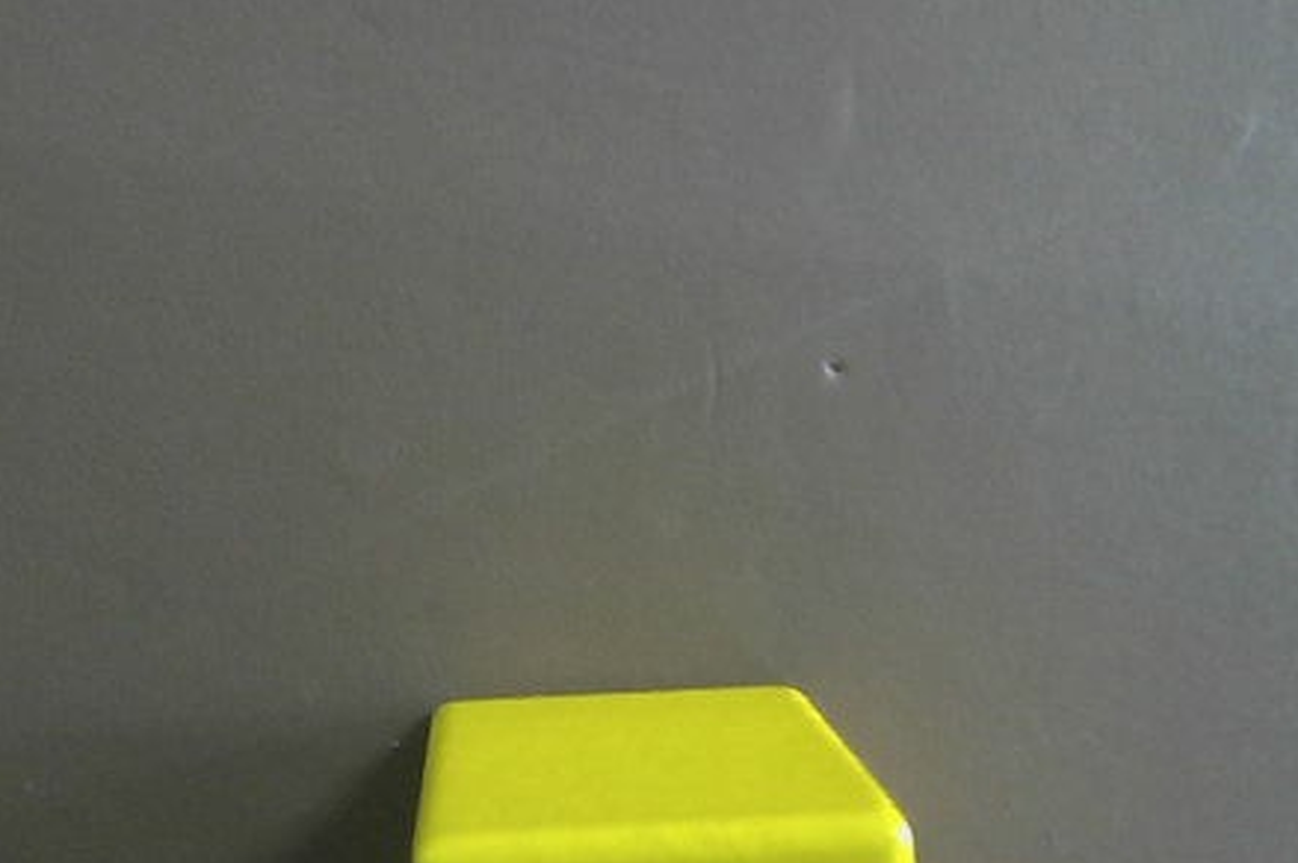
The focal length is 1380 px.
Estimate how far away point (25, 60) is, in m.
0.187
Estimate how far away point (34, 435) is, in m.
0.185
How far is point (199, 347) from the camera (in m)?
0.186
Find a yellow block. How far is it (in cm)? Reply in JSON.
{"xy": [657, 849], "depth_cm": 13.6}
